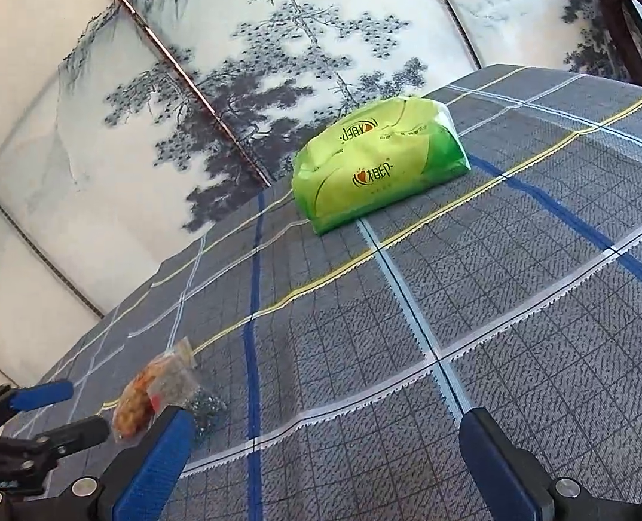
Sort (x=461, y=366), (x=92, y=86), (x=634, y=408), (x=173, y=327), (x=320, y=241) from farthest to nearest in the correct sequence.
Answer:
(x=92, y=86) → (x=173, y=327) → (x=320, y=241) → (x=461, y=366) → (x=634, y=408)

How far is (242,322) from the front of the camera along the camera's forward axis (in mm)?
270

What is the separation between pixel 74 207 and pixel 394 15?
714mm

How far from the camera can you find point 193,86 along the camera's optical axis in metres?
0.556

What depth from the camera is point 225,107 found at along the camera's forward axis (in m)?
0.581

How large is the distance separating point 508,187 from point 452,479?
0.185m

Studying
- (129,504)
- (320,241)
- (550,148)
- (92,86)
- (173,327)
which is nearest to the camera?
(129,504)

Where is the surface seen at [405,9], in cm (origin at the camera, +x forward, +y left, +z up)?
(56.3, -15.3, 47.9)

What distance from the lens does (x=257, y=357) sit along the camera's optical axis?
225mm

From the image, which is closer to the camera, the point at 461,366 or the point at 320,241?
the point at 461,366

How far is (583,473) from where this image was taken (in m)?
0.081

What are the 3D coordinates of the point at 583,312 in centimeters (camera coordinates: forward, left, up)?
(12.6, -11.1, -1.8)

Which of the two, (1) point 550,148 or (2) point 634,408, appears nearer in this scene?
(2) point 634,408

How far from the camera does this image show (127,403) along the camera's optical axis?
24.3 cm

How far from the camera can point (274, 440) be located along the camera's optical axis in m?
0.167

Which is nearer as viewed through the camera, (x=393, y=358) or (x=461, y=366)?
(x=461, y=366)

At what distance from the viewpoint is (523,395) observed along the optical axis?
0.383 ft

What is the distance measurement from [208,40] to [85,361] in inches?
21.83

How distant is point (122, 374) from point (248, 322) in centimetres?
19.2

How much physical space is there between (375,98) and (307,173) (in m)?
0.430

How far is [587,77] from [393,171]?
272 mm

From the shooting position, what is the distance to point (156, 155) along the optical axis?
1.976 feet

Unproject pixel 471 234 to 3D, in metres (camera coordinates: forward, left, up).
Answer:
(0.203, -0.088, 0.017)
